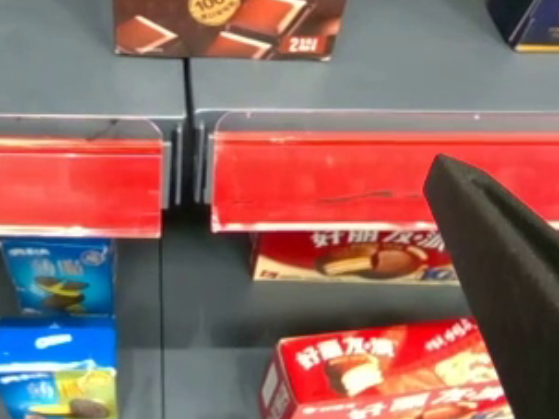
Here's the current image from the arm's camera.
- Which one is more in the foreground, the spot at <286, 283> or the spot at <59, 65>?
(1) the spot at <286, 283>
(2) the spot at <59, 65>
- (2) the spot at <59, 65>
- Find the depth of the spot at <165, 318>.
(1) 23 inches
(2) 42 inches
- (1) 23 inches
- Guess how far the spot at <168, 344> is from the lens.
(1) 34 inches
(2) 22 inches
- (2) 22 inches
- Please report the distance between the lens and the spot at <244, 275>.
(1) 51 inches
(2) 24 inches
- (2) 24 inches
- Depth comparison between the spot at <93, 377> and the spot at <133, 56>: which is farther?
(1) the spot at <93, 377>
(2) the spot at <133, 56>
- (1) the spot at <93, 377>
